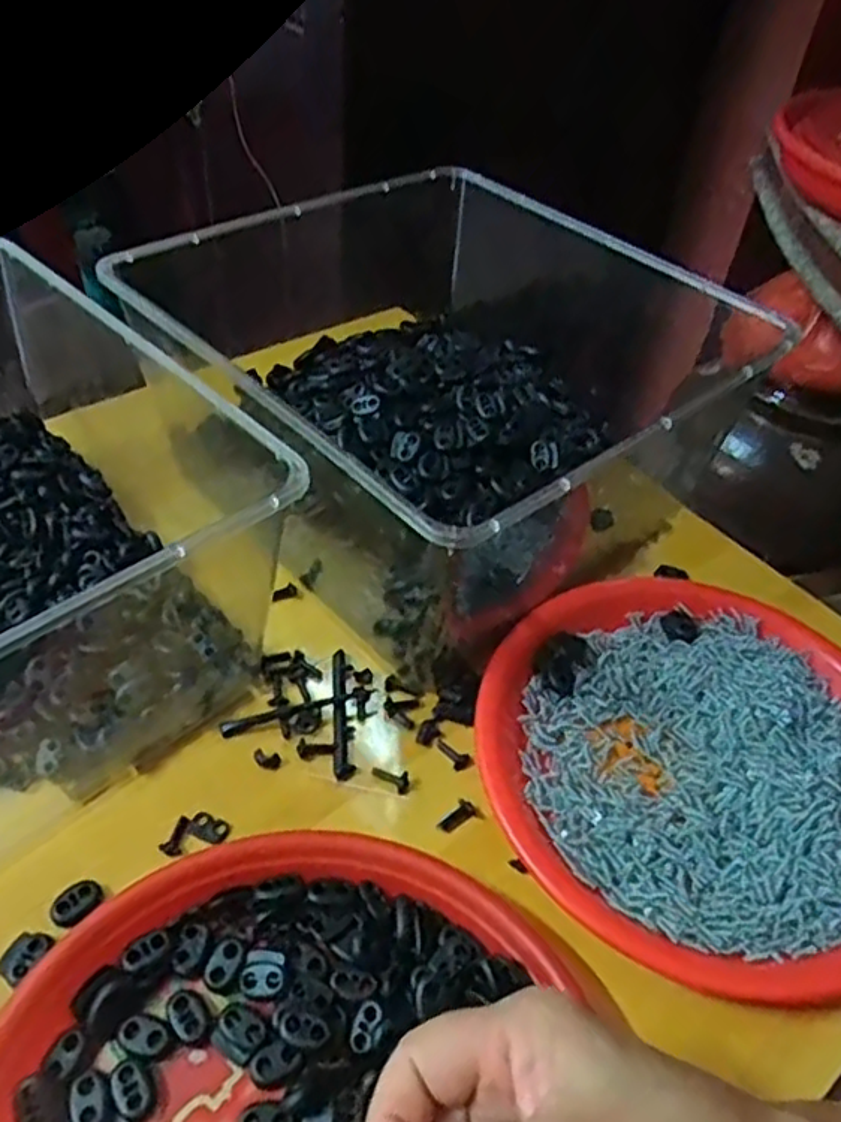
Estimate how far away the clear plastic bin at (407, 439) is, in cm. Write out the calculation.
Endpoints: (335, 611), (788, 318)
Actual span: about 35.3 cm
Span in pixels = sqrt((788 - 335)^2 + (611 - 318)^2) = 539 px
Focal length: about 840 px
Depth = focal length * actual span / span in pixels = 840 * 35.3 / 539 = 55.0 cm
